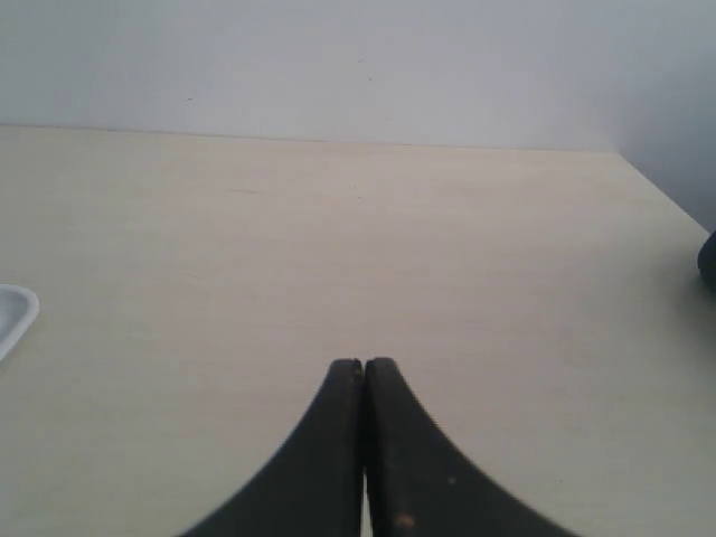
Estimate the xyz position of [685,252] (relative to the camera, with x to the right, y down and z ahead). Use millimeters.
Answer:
(318, 5, 539)

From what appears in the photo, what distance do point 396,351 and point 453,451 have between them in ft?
1.008

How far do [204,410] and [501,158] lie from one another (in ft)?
1.661

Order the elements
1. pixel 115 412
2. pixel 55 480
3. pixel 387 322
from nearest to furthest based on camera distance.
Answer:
pixel 55 480 < pixel 115 412 < pixel 387 322

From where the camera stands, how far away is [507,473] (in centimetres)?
31.1

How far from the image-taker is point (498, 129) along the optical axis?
69.6cm

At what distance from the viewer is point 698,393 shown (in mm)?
378

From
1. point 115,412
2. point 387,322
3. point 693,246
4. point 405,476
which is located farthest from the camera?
point 693,246

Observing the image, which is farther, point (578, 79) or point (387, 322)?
point (578, 79)

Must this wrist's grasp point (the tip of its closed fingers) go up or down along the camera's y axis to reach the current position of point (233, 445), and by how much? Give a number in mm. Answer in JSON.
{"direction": "down", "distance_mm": 77}

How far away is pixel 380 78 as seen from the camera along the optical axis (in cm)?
64.9

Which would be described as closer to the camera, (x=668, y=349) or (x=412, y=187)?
(x=668, y=349)

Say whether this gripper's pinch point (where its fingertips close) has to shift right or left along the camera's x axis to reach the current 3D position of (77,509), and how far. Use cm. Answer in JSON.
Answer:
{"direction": "left", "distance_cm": 13.8}

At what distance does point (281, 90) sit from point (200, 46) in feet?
0.323

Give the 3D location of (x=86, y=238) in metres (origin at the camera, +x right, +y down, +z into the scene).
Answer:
(-0.227, -0.007, 0.468)

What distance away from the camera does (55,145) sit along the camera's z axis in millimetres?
610

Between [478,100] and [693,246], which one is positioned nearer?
[693,246]

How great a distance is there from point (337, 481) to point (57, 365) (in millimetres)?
334

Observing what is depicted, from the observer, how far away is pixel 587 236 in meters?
0.547

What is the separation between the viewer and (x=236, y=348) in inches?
14.76

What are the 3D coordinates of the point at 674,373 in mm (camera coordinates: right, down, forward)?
(223, 88, 391)

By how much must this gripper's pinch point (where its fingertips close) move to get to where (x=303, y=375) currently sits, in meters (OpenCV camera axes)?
(-0.036, 0.050, 0.240)

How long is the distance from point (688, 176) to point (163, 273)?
69.0cm

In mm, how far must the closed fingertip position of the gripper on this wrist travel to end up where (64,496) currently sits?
233

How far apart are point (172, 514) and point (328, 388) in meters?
0.220

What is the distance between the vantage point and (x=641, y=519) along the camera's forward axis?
0.295 meters

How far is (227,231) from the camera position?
1.637 feet
